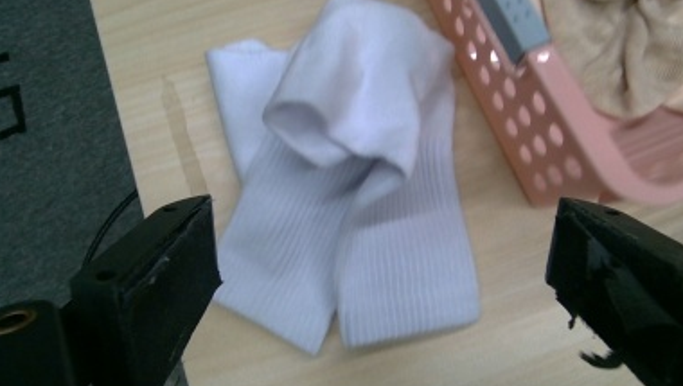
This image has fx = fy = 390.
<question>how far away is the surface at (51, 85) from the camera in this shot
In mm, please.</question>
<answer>about 914 mm</answer>
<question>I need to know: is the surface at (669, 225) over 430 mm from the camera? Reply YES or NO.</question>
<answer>NO</answer>
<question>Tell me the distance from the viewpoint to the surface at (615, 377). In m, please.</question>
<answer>about 0.193 m</answer>
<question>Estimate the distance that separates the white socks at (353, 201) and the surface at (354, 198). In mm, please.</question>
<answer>about 3 mm</answer>
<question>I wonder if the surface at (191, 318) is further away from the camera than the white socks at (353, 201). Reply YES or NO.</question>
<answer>NO</answer>
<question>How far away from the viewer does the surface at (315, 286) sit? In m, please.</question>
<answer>about 0.203 m</answer>
